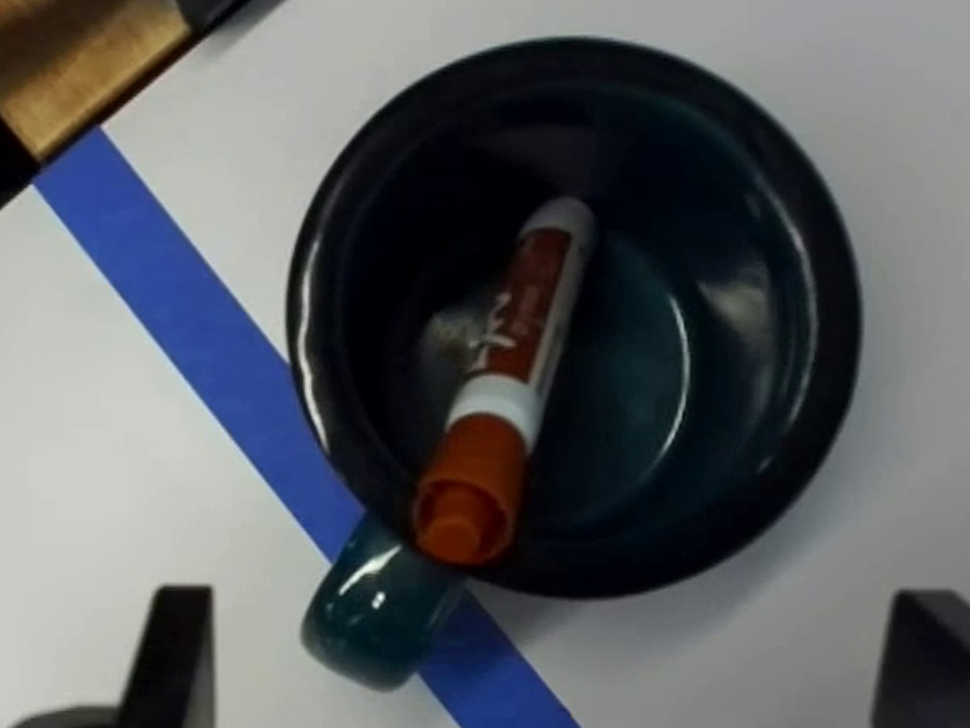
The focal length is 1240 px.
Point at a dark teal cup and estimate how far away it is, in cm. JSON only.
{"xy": [716, 324], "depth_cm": 27.7}
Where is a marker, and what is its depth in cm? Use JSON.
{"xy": [469, 498], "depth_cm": 20.9}
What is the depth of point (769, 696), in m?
0.31
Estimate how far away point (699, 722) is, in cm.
30.9
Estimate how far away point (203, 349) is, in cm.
32.3
